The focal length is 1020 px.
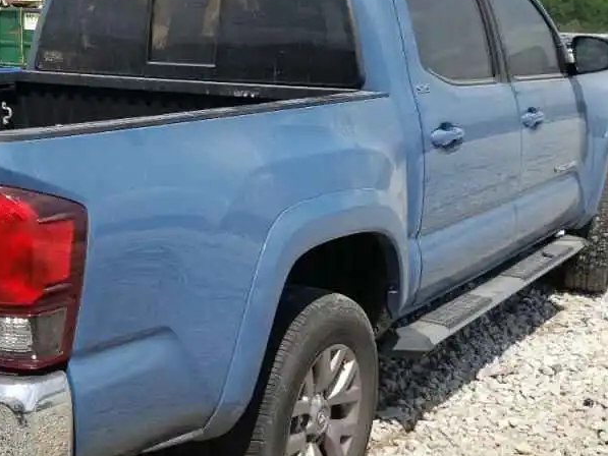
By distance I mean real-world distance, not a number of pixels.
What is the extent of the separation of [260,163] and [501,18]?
8.09ft

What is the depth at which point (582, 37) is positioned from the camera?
19.4 ft

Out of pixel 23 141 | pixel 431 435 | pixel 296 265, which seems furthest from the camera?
pixel 431 435

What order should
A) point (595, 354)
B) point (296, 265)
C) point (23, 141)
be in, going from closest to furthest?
1. point (23, 141)
2. point (296, 265)
3. point (595, 354)

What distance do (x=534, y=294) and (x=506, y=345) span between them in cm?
117

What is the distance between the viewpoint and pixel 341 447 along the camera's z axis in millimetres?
3699

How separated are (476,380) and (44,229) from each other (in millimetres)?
3311

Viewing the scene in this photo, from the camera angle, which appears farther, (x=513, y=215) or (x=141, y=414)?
(x=513, y=215)

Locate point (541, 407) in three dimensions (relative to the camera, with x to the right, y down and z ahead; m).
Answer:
(1.11, 0.85, 4.94)

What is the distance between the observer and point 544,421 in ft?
15.6

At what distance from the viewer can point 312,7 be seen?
411cm

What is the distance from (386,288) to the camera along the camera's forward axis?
13.1 feet

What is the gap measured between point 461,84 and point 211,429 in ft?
6.92

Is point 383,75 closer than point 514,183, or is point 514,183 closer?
point 383,75

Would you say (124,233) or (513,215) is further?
(513,215)

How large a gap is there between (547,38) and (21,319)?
406 cm

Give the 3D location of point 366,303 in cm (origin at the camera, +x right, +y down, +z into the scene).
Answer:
(24, 30, 405)

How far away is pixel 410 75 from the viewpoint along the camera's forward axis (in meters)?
4.08

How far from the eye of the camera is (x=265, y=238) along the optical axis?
3.07 meters

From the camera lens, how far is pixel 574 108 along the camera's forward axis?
584 cm

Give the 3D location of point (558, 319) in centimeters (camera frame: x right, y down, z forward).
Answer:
(152, 56, 638)

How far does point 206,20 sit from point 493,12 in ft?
4.74

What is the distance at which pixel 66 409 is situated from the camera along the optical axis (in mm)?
2479
